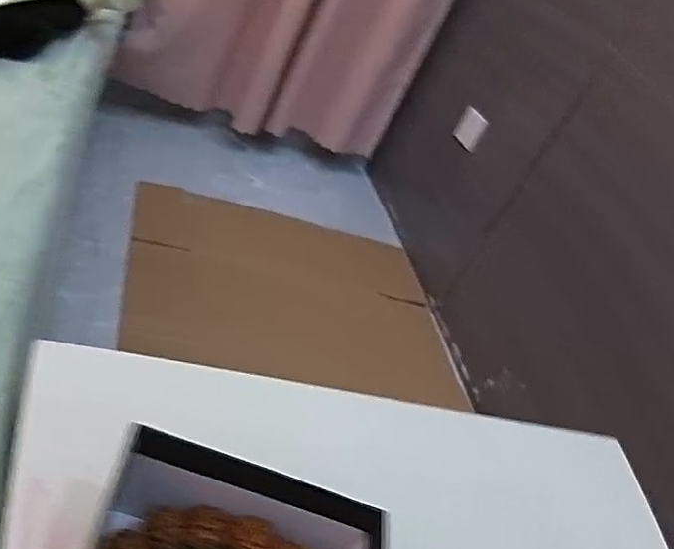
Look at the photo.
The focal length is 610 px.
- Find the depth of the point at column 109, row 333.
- 92.5 centimeters
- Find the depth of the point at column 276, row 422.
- 31.6 centimeters
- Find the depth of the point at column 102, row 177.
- 129.5 centimeters
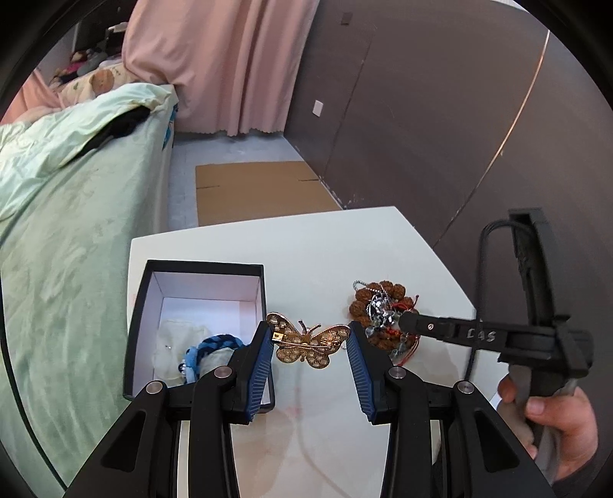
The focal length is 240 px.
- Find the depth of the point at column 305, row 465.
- 14.4 centimeters
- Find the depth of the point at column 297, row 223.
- 32.7 centimeters
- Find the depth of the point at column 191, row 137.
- 135.3 centimeters
